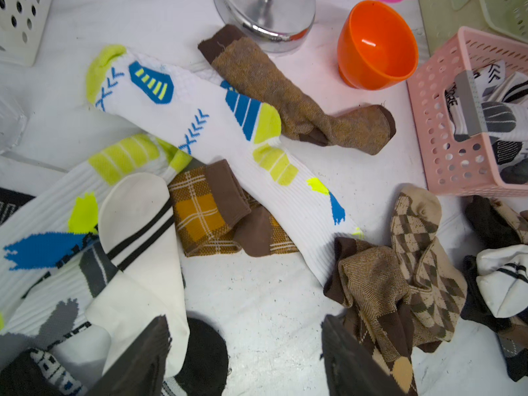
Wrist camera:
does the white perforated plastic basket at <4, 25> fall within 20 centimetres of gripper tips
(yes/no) No
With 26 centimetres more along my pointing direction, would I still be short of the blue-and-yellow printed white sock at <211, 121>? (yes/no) No
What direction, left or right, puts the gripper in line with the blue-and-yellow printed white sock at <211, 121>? The answer is left.
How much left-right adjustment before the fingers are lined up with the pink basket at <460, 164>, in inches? Close to 11.7 inches right.
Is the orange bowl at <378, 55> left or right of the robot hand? Right.
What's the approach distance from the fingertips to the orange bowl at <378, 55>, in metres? 0.320 metres ahead.
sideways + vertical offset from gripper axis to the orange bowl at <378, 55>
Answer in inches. To center the orange bowl at <378, 55> on the tool axis, the gripper moves 8.2 inches right and 4.6 inches up.
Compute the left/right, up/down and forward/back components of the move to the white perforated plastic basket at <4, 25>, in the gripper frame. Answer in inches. Move the gripper 7.3 inches left, 4.8 inches up and 6.1 inches forward.
